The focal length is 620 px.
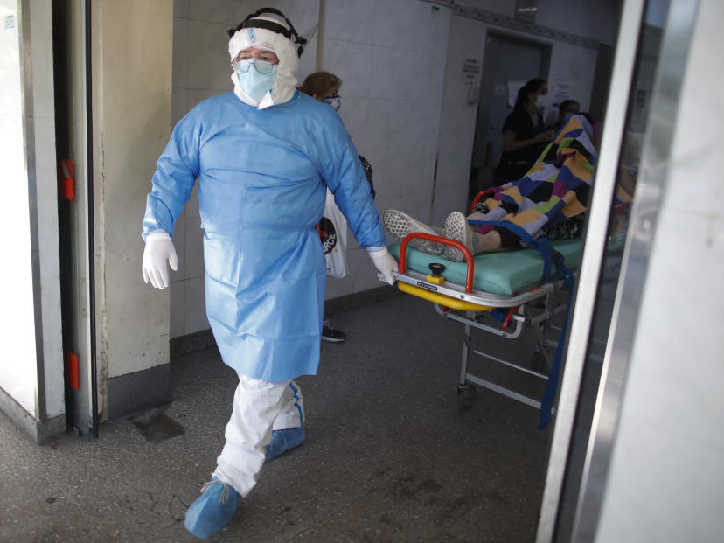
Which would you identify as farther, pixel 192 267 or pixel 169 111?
pixel 192 267

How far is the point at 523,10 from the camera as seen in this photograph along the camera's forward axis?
5560 millimetres

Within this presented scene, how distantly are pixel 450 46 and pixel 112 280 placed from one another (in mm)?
3376

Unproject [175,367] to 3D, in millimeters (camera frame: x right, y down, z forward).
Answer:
(-1016, 523, 3359)

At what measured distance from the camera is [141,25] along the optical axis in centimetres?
246

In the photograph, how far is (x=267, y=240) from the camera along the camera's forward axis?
212 centimetres

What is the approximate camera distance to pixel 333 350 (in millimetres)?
3782

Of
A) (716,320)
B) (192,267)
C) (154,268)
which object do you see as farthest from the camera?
(192,267)

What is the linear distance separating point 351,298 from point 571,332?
3.45 meters

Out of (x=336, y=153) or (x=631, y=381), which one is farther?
(x=336, y=153)

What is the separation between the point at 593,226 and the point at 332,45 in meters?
3.18

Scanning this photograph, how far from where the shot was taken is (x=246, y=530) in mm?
2156

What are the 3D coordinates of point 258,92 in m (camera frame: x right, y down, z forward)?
(-0.35, -0.61, 2.09)

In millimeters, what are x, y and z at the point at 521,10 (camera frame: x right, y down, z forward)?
(1408, -2310, 5536)

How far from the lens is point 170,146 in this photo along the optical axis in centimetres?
219

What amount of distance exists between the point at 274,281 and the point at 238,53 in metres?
0.79

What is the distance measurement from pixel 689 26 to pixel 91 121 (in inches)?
82.0

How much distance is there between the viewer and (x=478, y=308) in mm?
2305

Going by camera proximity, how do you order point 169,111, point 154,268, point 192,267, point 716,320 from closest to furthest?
point 716,320
point 154,268
point 169,111
point 192,267

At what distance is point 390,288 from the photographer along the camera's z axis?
16.3 feet

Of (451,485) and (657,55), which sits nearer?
(657,55)

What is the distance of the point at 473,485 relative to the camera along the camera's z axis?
2523 millimetres

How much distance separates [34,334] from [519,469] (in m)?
2.08
